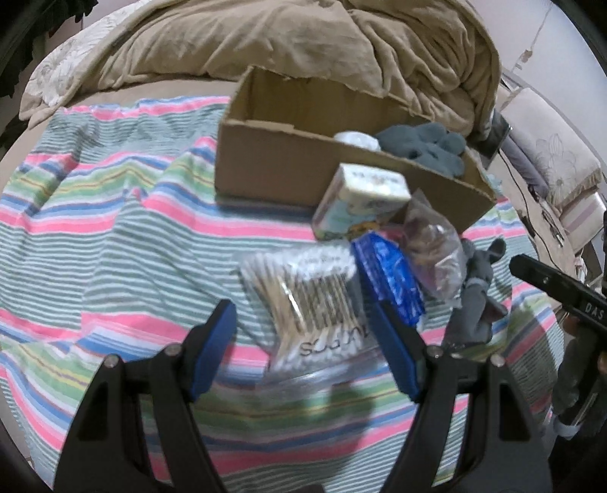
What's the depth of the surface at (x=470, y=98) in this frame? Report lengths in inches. Maybe 16.4 inches.
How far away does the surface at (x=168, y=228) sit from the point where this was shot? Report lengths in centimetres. Its depth is about 12.8 centimetres.
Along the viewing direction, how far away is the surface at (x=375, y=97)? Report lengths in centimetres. Roughly 20.2 centimetres.
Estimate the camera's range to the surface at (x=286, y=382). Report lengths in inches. It's about 4.3 inches away.
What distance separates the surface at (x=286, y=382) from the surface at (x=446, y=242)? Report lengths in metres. Looks like 0.138 metres.
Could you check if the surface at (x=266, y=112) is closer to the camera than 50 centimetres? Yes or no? yes
